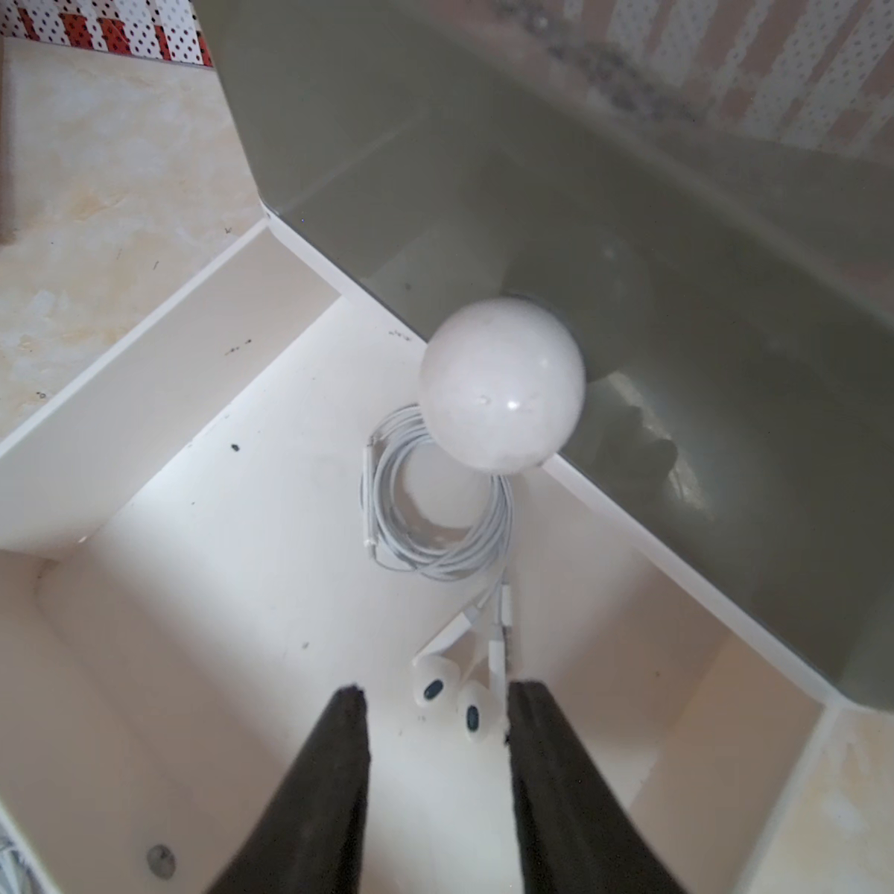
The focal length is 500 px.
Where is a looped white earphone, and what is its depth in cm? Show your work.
Pixel: (436, 675)
Edges: (415, 654), (507, 660)
Span in the image = sqrt((507 - 415)^2 + (660 - 654)^2) = 92 px
Physical span: about 3.0 cm
Depth = focal length * physical span / span in the image = 500 * 3.0 / 92 = 16.3 cm
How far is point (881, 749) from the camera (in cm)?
23.4
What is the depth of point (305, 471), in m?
0.185
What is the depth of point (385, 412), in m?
0.194
